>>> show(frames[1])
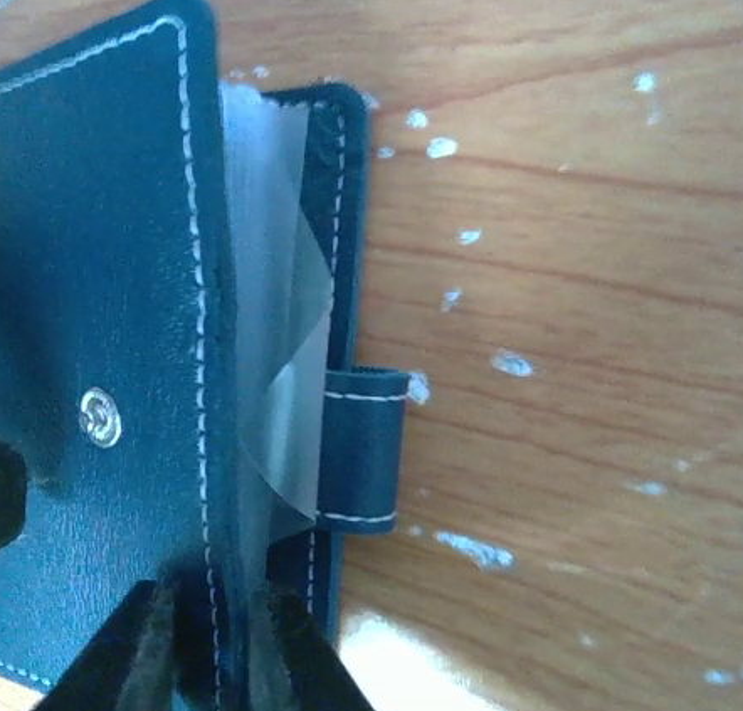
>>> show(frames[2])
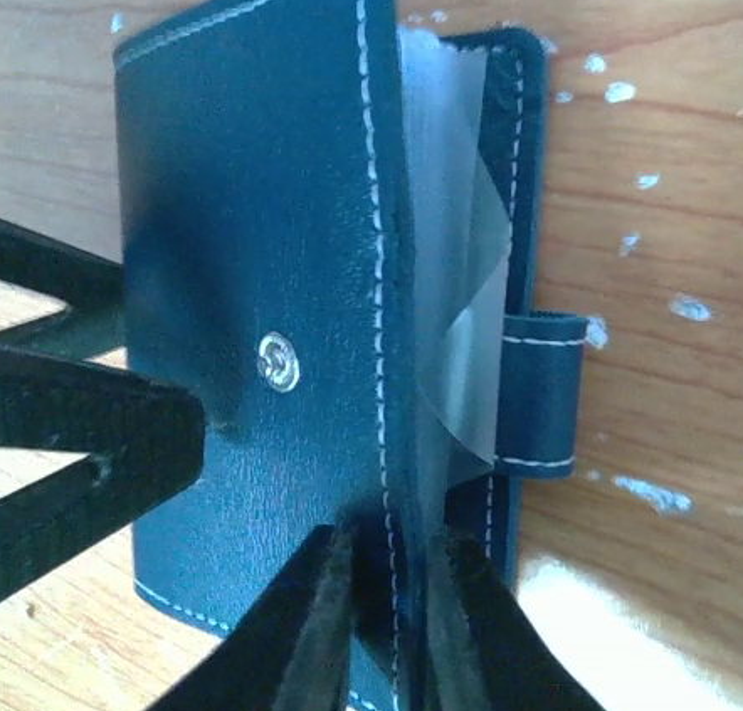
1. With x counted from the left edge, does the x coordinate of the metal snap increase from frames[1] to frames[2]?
Yes
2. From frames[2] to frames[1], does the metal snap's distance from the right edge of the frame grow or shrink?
Grow
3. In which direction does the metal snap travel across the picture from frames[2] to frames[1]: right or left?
Left
